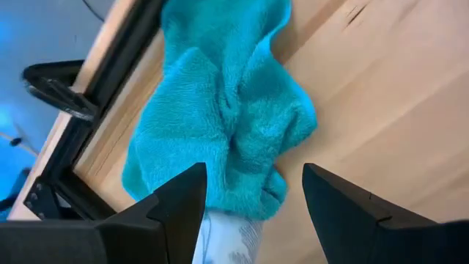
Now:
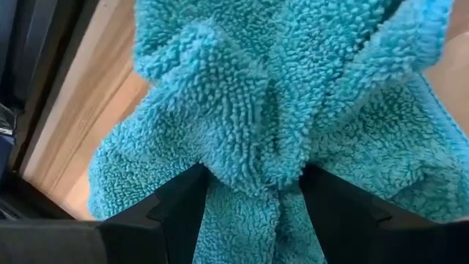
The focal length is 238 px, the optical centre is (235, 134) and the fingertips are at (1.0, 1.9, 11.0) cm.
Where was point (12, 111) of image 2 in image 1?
[92, 108]
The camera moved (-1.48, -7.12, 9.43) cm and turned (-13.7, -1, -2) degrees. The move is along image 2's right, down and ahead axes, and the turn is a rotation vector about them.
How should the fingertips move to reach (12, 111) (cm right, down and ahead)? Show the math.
In image 1: (92, 108)
Lens distortion: small
Without the rotation = (92, 108) rotated by (13.7, 1, 2) degrees = (91, 43)
Shift in x = 91 - 12 = 79 px
Pixels from centre = 91 - 235 = -144 px
Depth = (focal length * move right - pixels from centre * move ahead) / shift = (238 * (-1.48) - (-144) * 9.43) / 79 = (-352.24 - (-1357.92)) / 79 = 1005.68 / 79 = 12.7 cm
Right of the camera ~ -12.1 cm
Down from the camera ~ -1.2 cm
From the fingertips = (right, down, depth) - fingertips = (-12.1, -1.2, 12.7) - (1.0, 1.9, 11.0) = (-13.1, -3.1, 1.7) cm
Between the fingers? no
